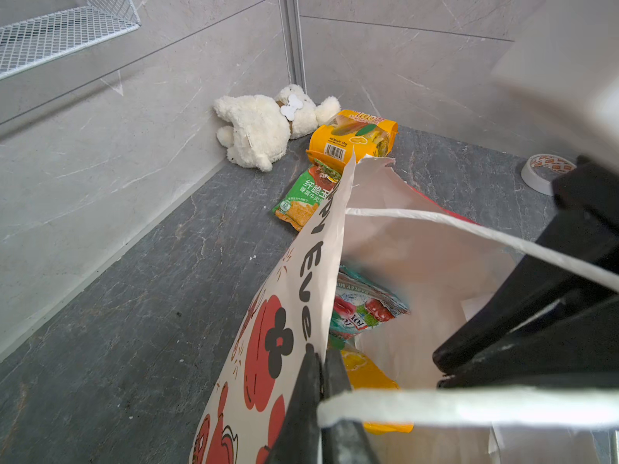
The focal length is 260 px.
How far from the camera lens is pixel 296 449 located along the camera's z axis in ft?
0.21

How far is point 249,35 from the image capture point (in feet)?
1.89

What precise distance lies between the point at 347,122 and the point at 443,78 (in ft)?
0.83

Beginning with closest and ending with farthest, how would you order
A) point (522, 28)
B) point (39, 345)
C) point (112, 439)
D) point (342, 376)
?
point (342, 376) < point (112, 439) < point (39, 345) < point (522, 28)

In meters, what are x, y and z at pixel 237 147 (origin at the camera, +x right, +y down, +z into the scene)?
(-0.145, -0.162, 0.531)

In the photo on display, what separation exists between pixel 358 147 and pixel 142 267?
434 mm

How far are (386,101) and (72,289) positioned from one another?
76.6 cm

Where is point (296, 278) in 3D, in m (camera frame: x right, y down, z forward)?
(-0.006, 0.021, 0.127)

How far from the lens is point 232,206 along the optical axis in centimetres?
52.7

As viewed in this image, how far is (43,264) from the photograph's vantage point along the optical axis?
0.42 m

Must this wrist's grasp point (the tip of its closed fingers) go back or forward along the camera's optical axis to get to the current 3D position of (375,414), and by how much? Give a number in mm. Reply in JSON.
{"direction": "back", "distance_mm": 33}

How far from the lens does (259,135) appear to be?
516 mm

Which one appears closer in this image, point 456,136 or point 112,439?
point 112,439

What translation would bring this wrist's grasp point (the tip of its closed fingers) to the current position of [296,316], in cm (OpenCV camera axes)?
(-1.0, -1.3, 1.8)

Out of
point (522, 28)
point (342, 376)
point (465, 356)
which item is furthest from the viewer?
point (522, 28)

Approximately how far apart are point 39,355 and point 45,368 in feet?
0.08

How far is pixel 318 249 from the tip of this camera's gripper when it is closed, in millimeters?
45

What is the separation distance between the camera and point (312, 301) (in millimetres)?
105

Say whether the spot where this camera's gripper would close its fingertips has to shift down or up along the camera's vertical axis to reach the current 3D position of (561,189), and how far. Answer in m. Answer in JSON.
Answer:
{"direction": "up", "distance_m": 0.062}

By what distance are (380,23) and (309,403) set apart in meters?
0.71

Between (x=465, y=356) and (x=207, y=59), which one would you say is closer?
(x=465, y=356)

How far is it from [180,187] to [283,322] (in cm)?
53.3

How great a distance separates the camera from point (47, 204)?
39.7cm

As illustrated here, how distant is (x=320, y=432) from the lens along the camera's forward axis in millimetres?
66

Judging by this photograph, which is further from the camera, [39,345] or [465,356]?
[39,345]

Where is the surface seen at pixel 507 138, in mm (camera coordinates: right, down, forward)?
(465, -206, 576)

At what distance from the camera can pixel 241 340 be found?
0.545 ft
